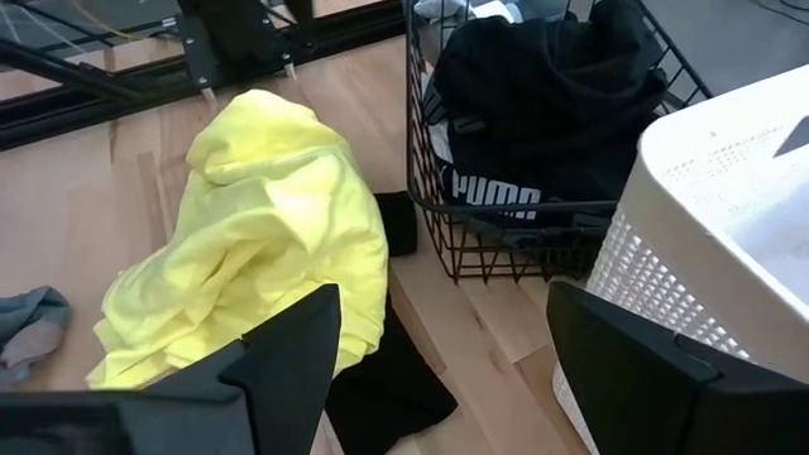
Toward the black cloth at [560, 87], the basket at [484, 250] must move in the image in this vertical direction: up.
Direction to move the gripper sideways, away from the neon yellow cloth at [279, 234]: right.
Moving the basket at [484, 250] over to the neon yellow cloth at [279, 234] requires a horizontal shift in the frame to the left.
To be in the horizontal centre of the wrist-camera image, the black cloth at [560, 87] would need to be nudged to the left.
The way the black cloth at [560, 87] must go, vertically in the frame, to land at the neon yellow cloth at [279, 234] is down.
